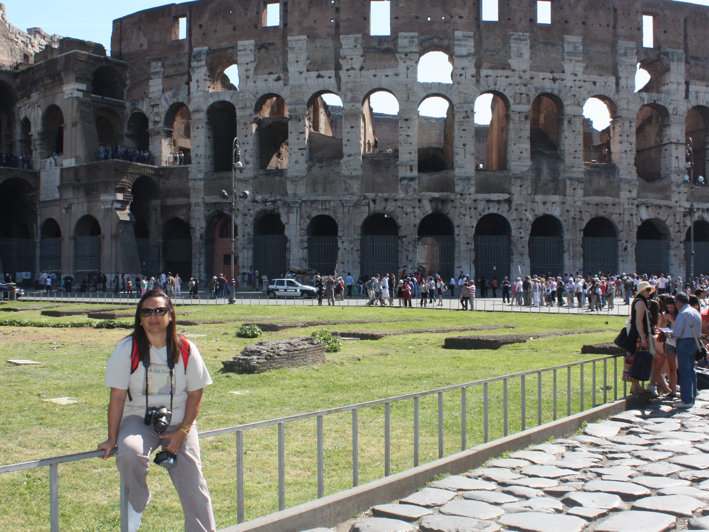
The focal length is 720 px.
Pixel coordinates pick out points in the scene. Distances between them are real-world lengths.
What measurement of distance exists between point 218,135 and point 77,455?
36650 mm

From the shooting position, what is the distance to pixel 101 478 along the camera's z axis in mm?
4906

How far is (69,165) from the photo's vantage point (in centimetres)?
3750

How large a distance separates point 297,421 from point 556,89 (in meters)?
33.6

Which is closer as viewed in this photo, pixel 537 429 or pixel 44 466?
pixel 44 466

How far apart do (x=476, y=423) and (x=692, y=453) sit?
189cm

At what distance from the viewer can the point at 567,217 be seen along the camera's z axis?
36.1 metres

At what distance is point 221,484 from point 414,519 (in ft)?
4.77

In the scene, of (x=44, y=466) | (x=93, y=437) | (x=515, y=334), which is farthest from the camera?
(x=515, y=334)

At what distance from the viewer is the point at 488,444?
19.7ft

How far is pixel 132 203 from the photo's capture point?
3901 centimetres

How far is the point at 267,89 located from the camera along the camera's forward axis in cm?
3592

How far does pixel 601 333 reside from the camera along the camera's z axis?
56.9 feet

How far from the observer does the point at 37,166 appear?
1568 inches

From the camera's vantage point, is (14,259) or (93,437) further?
(14,259)

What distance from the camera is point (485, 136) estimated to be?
56856mm

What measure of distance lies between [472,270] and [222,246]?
42.2 feet

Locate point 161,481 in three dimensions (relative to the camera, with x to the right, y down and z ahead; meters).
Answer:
(-1.40, 1.56, 5.18)

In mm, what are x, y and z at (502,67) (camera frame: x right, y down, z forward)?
(7163, -9649, 35600)

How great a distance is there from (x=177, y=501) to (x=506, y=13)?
34843mm

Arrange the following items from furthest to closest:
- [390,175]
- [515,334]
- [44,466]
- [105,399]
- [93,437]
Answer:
[390,175], [515,334], [105,399], [93,437], [44,466]

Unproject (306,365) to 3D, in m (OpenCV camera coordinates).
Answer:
(-0.74, 1.54, 11.12)

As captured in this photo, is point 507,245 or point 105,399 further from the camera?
point 507,245
